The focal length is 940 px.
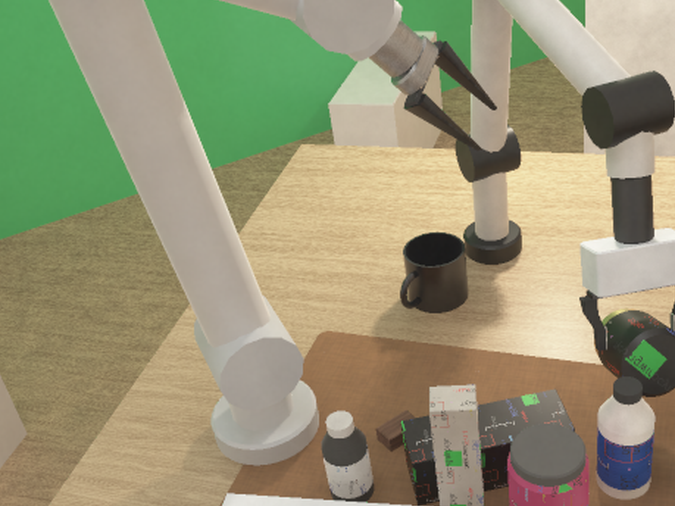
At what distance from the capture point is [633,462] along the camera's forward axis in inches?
39.47

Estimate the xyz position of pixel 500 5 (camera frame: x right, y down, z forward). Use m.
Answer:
(0.206, -0.313, 1.185)

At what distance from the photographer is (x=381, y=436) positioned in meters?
1.151

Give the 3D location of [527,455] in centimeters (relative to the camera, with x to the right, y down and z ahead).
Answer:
(19.1, 20.4, 94.0)

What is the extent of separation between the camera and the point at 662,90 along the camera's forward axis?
98.1 cm

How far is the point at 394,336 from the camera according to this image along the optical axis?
4.372 ft

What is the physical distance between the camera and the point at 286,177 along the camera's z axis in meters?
1.758

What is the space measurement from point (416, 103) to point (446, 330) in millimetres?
397

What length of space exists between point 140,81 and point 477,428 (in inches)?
18.32

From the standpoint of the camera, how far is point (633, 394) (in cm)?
96.9

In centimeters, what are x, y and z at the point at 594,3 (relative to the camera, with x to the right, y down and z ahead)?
(62.3, -60.4, 226.2)

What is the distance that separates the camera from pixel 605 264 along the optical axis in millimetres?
1018

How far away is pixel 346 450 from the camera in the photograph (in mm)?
1043

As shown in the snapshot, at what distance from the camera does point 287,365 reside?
43.52 inches
